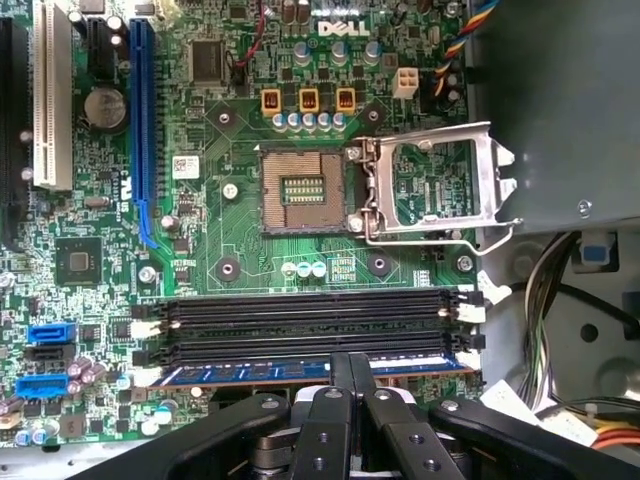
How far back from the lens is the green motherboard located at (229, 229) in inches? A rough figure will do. 8
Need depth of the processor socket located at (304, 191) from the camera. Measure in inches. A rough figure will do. 8
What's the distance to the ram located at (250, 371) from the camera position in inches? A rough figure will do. 7
